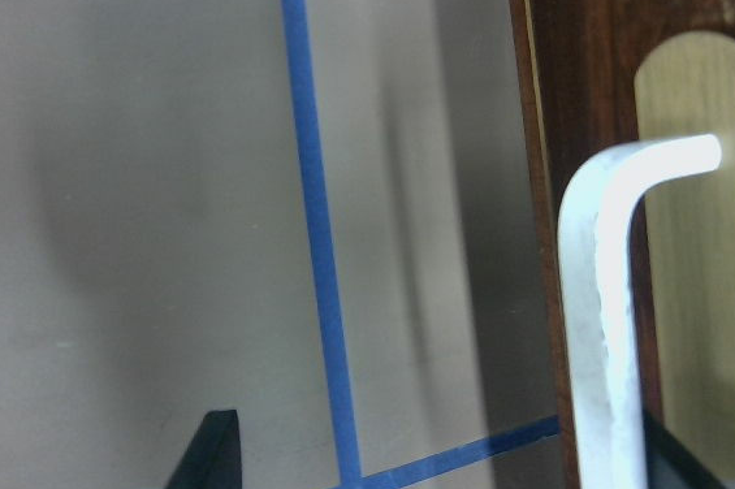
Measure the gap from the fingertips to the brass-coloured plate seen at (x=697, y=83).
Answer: 109 millimeters
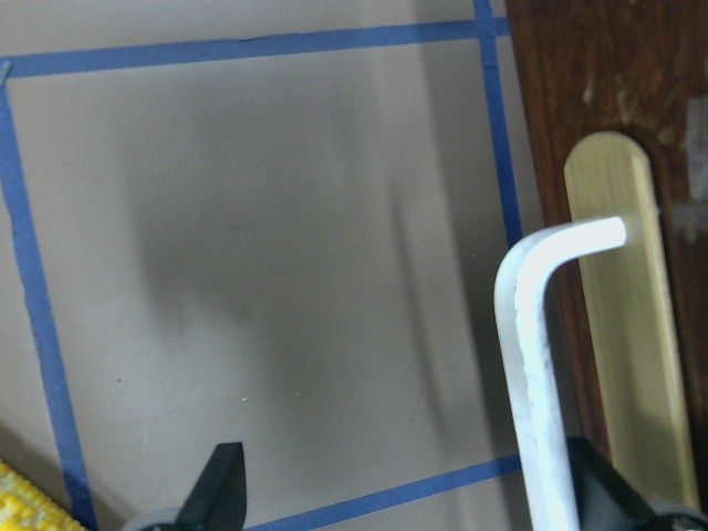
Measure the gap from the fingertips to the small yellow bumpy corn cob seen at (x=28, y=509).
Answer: 178 millimeters
